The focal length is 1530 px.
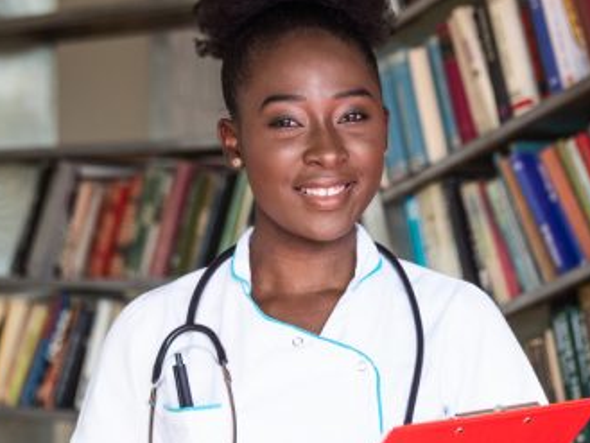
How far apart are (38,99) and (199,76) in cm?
89

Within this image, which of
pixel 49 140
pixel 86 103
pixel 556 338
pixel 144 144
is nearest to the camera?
pixel 556 338

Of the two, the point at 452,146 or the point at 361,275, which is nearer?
the point at 361,275

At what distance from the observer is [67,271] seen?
3.56 m

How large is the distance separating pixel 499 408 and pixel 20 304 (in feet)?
7.92

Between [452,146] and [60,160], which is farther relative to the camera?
[60,160]

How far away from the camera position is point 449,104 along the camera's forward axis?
2.78 meters

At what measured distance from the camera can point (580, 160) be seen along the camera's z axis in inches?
98.8

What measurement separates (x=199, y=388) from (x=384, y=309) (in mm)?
189

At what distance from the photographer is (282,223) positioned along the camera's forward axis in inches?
57.8

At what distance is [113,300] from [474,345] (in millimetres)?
2119

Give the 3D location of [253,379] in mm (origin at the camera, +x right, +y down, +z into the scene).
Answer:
(-38, 145, 1408)

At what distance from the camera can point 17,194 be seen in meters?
3.82

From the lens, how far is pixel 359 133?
4.75ft

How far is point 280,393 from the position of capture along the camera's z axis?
140 cm

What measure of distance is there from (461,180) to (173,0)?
2.79 ft

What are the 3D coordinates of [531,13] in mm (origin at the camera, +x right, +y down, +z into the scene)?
(406, -357, 2612)

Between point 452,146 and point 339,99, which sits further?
point 452,146

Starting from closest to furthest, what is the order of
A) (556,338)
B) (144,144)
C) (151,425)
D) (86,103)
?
(151,425)
(556,338)
(144,144)
(86,103)

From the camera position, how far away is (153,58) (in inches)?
198

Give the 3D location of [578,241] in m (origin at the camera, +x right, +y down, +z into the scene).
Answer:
(0.47, 0.03, 2.53)

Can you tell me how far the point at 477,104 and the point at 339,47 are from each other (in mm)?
1279

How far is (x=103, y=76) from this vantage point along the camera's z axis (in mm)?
5350
